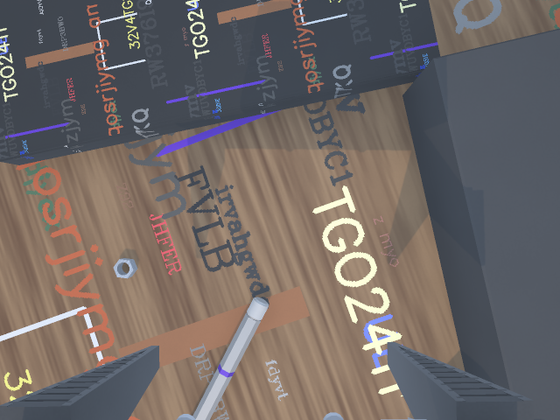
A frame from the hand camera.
If I'm looking through this camera, how far away is the nut at (120,270), in cm? Tell me briefly.
Answer: The nut at (120,270) sits about 18.2 cm away.
If I'm looking through this camera, how far away is the pencil at (231,359), in cm? Tell me briefly.
Answer: The pencil at (231,359) sits about 17.1 cm away.
If I'm looking through this camera, how far away is pixel (414,138), in cm? Tell me briefly.
Answer: Pixel (414,138) sits about 17.2 cm away.
If I'm looking through this camera, how far away is pixel (189,87), in cm? Tell me briefly.
Answer: Pixel (189,87) sits about 17.0 cm away.
If I'm looking through this camera, how far away is pixel (87,119), in cm? Tell me briefly.
Answer: Pixel (87,119) sits about 17.3 cm away.
If I'm looking through this camera, how far away is pixel (451,212), in cm? Tell me briefly.
Answer: Pixel (451,212) sits about 14.8 cm away.
Using depth, how far is pixel (263,343) from the pencil at (231,359), in cm? Tell me briefly.
Answer: Approximately 1.8 cm.
Give the depth of pixel (59,227) relative to the camera. In cm, please. Tell me briefly.
Answer: Around 18.7 cm.
